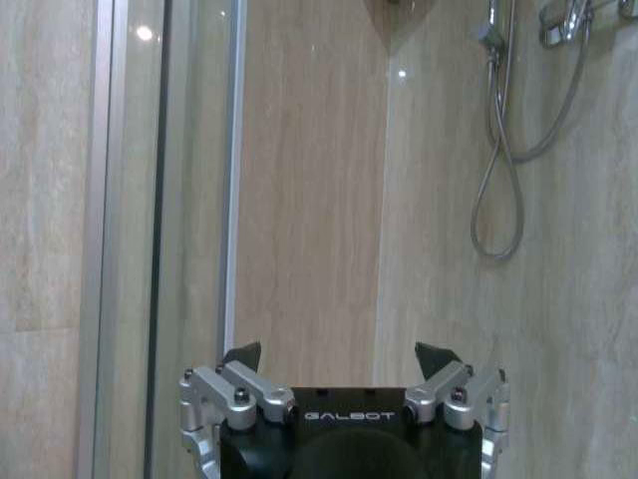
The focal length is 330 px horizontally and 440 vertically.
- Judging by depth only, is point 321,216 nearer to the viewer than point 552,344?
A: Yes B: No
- B: No
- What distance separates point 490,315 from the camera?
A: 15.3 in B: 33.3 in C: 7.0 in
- B: 33.3 in
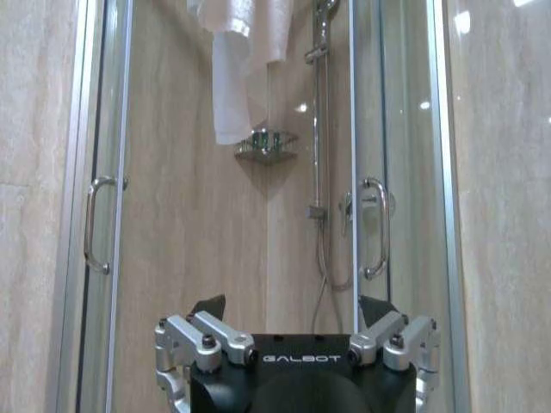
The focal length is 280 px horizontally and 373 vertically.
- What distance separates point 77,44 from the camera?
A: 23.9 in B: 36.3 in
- B: 36.3 in
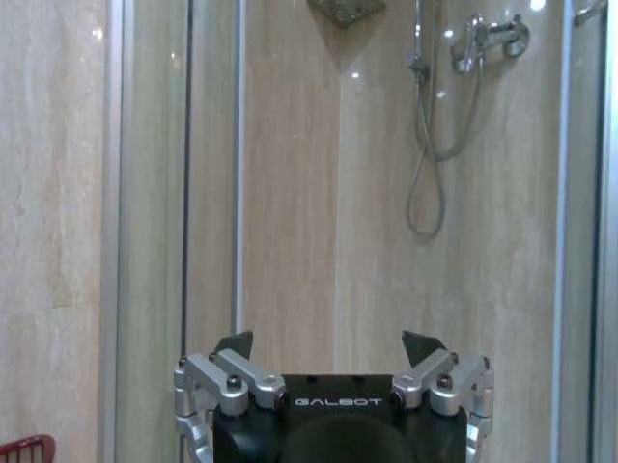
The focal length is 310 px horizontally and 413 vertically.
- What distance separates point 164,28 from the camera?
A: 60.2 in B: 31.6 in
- B: 31.6 in
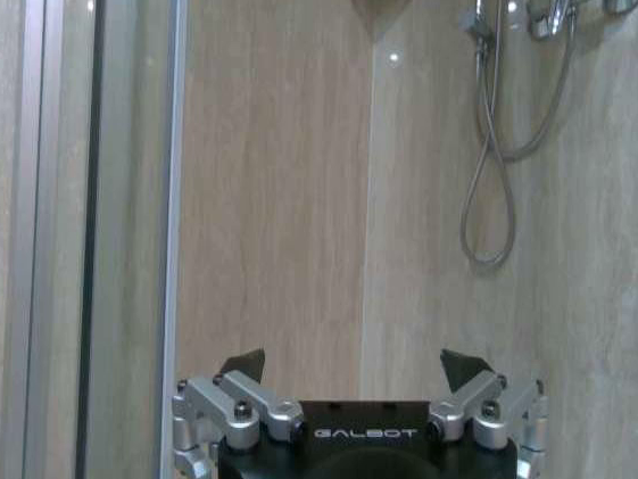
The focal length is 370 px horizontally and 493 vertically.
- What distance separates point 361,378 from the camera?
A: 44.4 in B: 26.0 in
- A: 44.4 in
